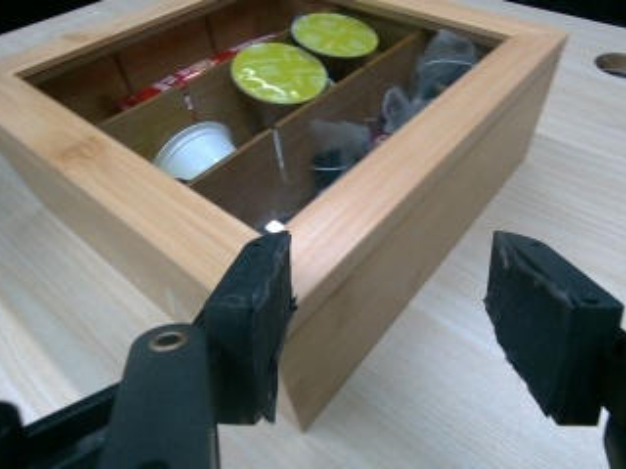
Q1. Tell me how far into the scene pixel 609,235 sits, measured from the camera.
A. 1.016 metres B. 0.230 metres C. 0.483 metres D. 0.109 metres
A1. B. 0.230 metres

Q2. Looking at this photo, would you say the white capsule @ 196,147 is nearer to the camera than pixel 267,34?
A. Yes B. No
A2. A. Yes

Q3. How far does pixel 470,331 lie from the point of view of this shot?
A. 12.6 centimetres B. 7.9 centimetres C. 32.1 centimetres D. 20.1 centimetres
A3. D. 20.1 centimetres

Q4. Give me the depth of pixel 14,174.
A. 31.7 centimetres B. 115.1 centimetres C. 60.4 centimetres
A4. A. 31.7 centimetres

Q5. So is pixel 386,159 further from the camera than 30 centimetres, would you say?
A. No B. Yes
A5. A. No

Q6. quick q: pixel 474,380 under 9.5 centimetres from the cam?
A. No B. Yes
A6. A. No

